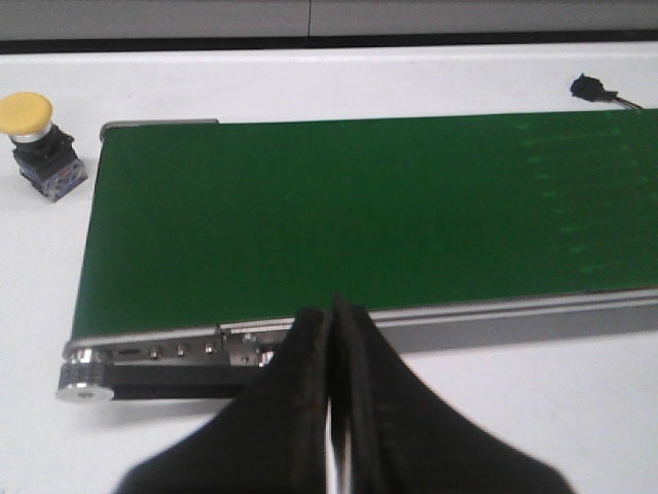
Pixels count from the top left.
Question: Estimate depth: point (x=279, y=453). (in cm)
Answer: 6.3 centimeters.

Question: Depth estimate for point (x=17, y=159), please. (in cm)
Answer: 36.6 centimeters.

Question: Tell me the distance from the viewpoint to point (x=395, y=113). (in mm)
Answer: 476 millimeters.

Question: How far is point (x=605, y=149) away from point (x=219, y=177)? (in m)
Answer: 0.276 meters.

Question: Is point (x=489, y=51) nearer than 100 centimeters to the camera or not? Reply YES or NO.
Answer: YES.

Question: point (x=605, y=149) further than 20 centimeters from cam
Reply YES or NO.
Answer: YES.

